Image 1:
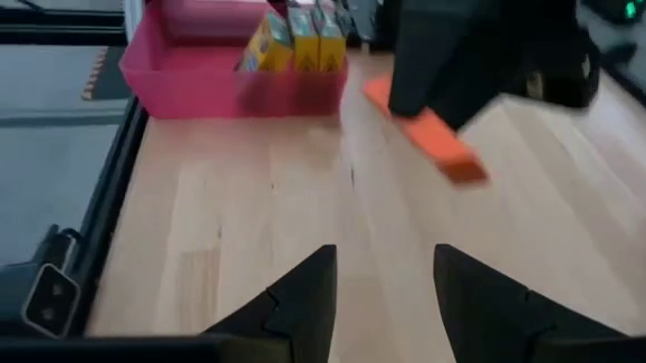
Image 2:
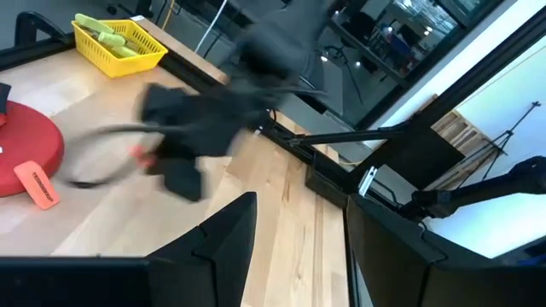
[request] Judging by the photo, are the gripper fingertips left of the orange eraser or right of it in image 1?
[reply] left
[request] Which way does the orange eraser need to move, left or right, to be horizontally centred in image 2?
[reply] right
